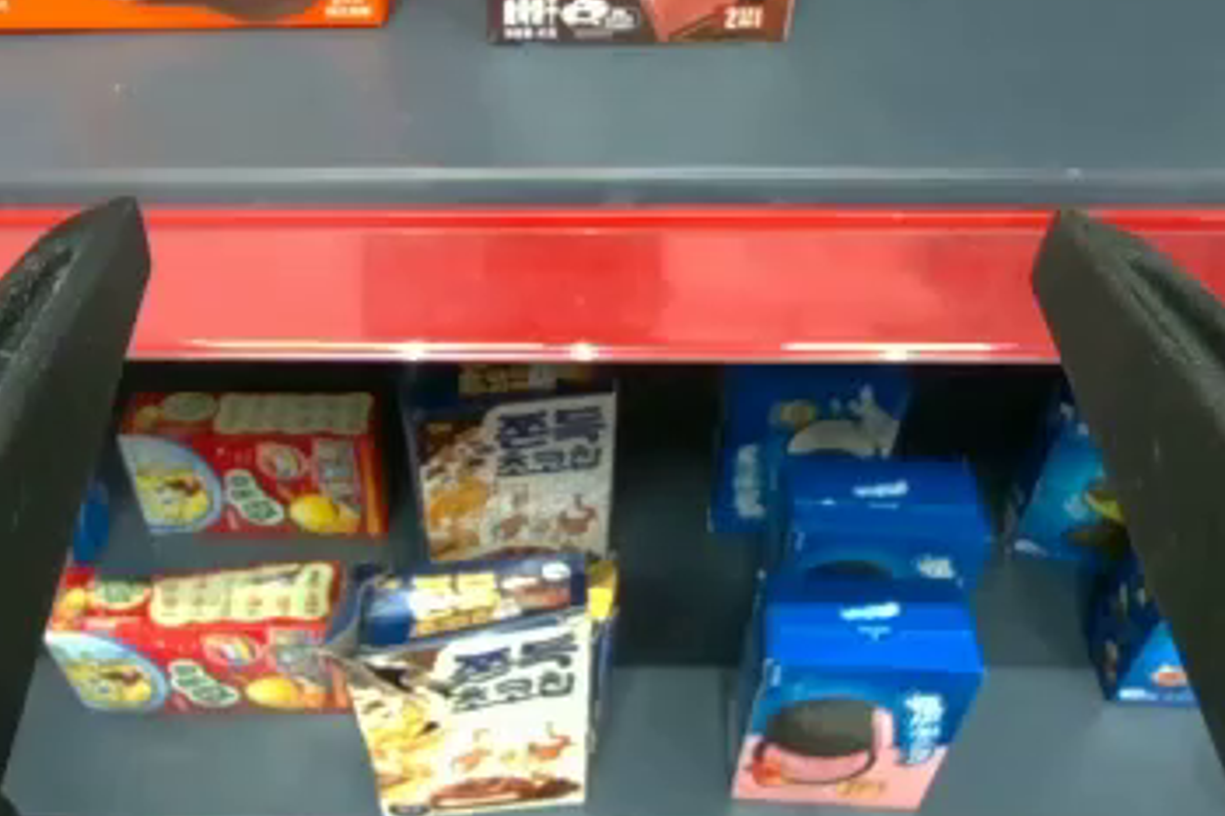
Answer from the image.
object width the small blue box at column 887, row 516 = 5.6 centimeters
the small blue box at column 887, row 516 longest dimension = 9.5 centimeters
distance from camera to the small blue box at column 887, row 516 = 55.3 centimeters
